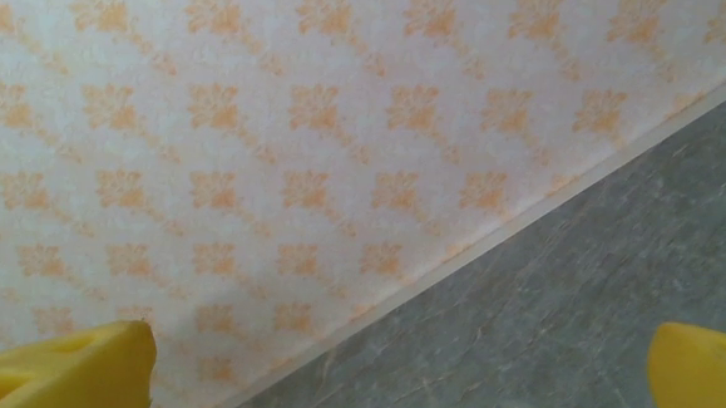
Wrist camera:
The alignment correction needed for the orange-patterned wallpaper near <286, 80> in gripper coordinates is 0.107 m left and 0.059 m down.
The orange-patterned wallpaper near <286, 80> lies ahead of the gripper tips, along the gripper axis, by 0.372 m.
